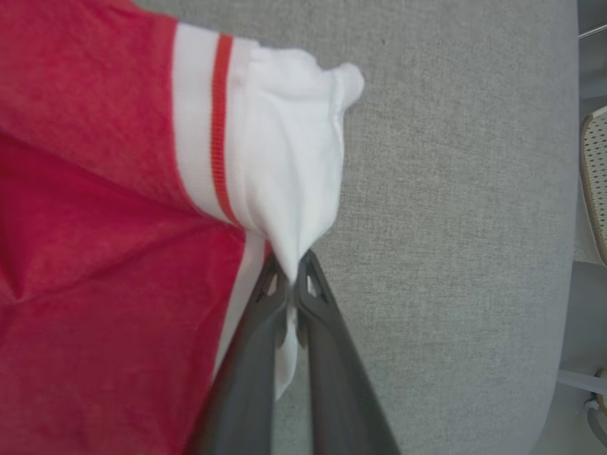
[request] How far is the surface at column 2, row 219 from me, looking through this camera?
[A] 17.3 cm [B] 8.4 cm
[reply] [B] 8.4 cm
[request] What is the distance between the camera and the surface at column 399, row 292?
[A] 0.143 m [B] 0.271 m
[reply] [A] 0.143 m
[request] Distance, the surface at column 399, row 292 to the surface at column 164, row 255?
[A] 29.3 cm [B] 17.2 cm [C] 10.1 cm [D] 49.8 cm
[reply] [C] 10.1 cm
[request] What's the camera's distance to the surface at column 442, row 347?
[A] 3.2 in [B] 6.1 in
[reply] [B] 6.1 in
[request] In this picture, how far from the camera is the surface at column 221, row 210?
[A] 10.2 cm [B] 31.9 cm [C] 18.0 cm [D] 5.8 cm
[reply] [A] 10.2 cm
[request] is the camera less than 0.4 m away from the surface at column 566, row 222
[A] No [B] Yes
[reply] [B] Yes
